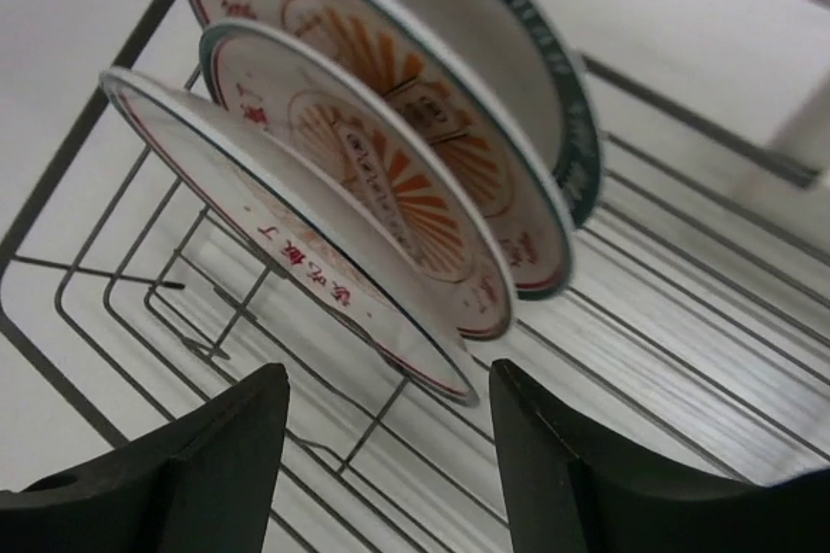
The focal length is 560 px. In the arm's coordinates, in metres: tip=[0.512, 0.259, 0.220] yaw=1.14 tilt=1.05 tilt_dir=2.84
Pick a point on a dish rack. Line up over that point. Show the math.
Dish rack: at (709, 353)
Going straight down, the gripper lands at: (473, 382)
Offset right in the image ~ 0.126 m
Offset up in the image ~ 0.013 m
Image right, in the arm's axes = (cos(yaw), sin(yaw)) = (cos(1.14), sin(1.14)) = (0.418, 0.909)
Image up, in the arm's axes = (-sin(yaw), cos(yaw)) = (-0.909, 0.418)
Move = offset right * image right + offset up * image up = 0.126 * (0.418, 0.909) + 0.013 * (-0.909, 0.418) = (0.041, 0.120) m
New position = tip + move = (0.512, 0.259) + (0.041, 0.120) = (0.553, 0.379) m
Length of the move = sqrt(0.041**2 + 0.120**2) = 0.127 m
Lined up already (within 0.02 m)? 0.127 >= 0.02, so no
